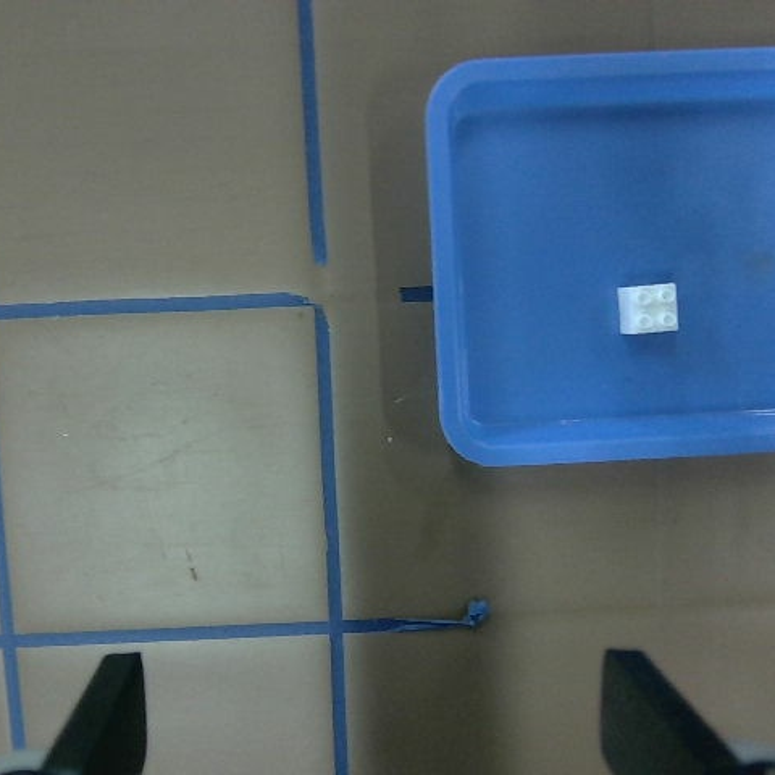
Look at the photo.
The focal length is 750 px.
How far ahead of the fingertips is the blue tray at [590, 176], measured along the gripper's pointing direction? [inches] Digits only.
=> 14.2
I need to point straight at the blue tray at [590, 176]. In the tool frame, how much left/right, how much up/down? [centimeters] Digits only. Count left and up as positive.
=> -16.6, 16.1
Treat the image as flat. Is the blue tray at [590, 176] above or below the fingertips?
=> above
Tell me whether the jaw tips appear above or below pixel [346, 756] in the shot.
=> above
